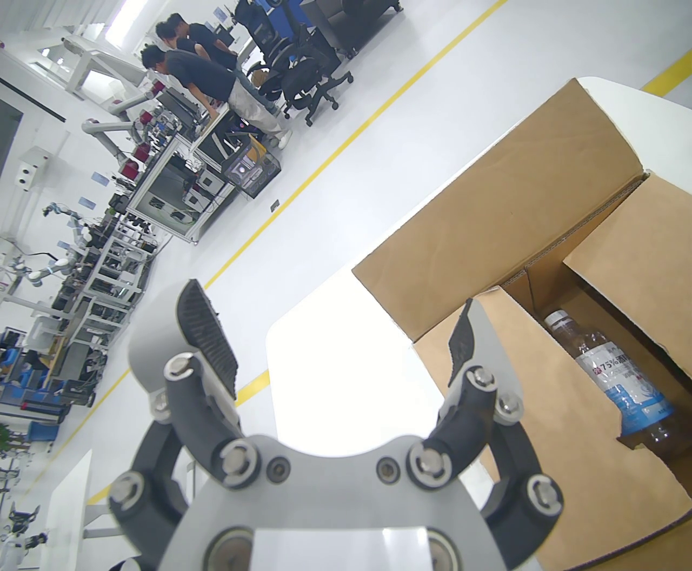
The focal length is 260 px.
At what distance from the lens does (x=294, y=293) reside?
1760mm

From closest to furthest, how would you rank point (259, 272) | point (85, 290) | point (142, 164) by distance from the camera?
point (259, 272) → point (142, 164) → point (85, 290)

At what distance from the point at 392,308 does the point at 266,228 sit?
2.215 meters

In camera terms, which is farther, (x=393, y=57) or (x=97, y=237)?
(x=97, y=237)

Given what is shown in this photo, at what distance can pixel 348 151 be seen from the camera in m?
2.012

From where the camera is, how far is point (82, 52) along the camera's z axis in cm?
404.0

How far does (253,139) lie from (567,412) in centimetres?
294.0

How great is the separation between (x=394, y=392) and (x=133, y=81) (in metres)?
6.781

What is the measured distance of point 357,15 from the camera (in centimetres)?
238.9

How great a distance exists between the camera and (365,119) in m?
2.042

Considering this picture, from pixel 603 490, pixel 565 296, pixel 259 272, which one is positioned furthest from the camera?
pixel 259 272

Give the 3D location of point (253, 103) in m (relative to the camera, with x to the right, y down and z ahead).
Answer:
(-0.861, -1.903, 2.595)

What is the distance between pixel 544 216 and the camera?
254 mm

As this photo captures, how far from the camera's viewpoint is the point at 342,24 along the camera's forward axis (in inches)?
96.31

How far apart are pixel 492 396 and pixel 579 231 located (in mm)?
276

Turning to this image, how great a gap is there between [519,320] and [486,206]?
123 mm

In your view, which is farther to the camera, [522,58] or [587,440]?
[522,58]

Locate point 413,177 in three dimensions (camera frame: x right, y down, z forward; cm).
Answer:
(44.8, -64.5, 150.6)

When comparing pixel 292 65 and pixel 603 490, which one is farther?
pixel 292 65

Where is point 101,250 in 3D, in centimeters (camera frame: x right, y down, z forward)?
(-387.0, -60.6, 404.5)

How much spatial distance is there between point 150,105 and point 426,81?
3.101 meters

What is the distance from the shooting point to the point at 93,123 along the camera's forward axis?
252.7cm

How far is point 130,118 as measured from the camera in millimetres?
2948
